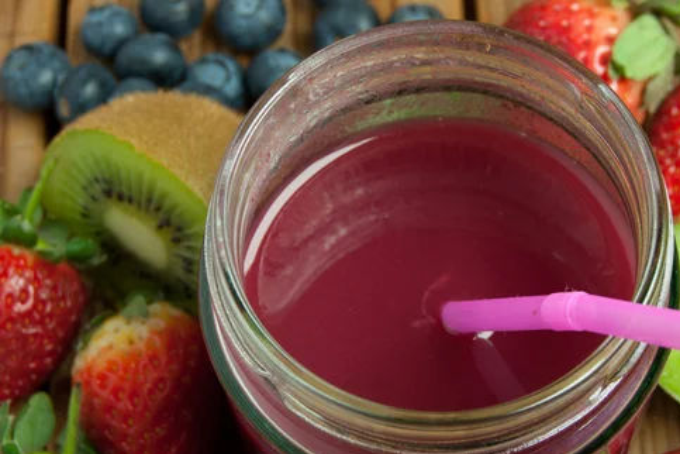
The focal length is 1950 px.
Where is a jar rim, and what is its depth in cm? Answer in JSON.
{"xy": [400, 413], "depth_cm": 29.6}
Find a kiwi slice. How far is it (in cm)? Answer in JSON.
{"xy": [142, 178], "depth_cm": 36.7}
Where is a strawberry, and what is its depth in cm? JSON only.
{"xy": [151, 398], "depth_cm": 35.4}
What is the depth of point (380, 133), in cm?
34.5
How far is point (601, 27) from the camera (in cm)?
38.5
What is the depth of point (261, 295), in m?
0.330
